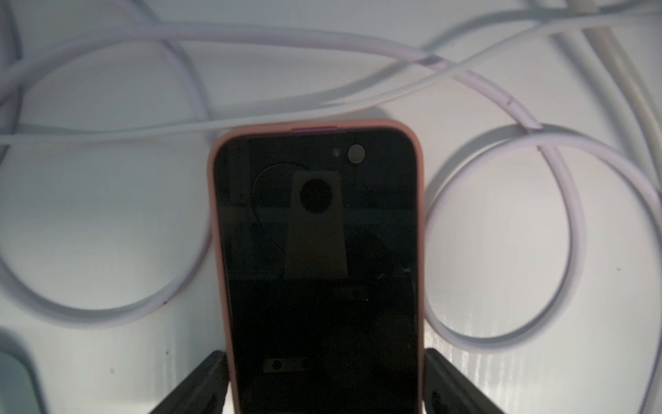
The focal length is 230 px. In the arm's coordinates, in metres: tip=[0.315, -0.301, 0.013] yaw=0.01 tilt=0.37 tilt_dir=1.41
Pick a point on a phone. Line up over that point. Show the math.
Phone: pixel (319, 251)
Spot straight below the gripper: (325, 347)
Offset right in the image ~ -0.003 m
Offset up in the image ~ 0.041 m
Image right, in the arm's axes = (cos(yaw), sin(yaw)) = (cos(0.01), sin(0.01)) = (1.000, 0.010)
Image up, in the arm's axes = (-sin(yaw), cos(yaw)) = (-0.010, 1.000)
Move = offset right * image right + offset up * image up = -0.003 * (1.000, 0.010) + 0.041 * (-0.010, 1.000) = (-0.003, 0.041) m
Goal = tip + move = (0.315, -0.301) + (-0.003, 0.041) = (0.312, -0.260) m
Distance to move = sqrt((-0.003)**2 + 0.041**2) = 0.041 m
Already lined up (within 0.02 m)? 0.041 >= 0.02, so no
